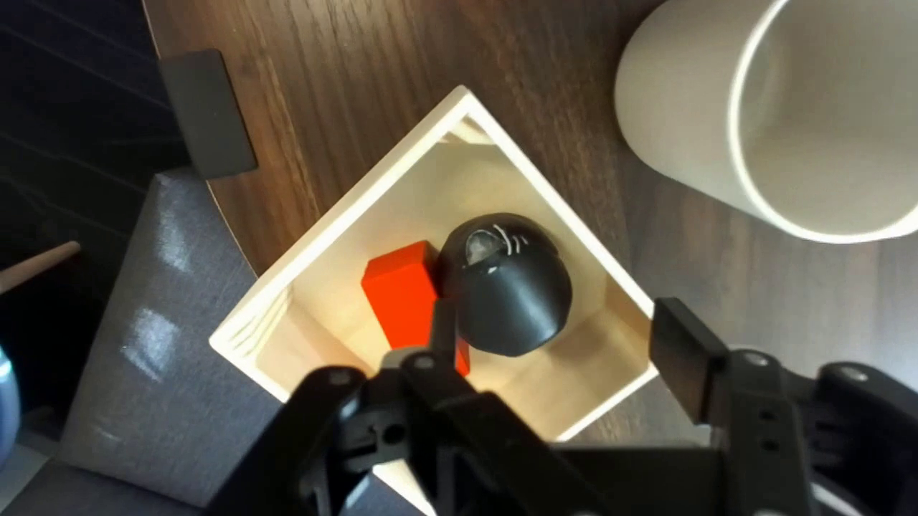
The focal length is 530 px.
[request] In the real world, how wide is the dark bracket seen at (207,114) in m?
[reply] around 0.027m
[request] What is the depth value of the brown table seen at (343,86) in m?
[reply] around 0.223m
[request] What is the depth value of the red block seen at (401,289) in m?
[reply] around 0.229m
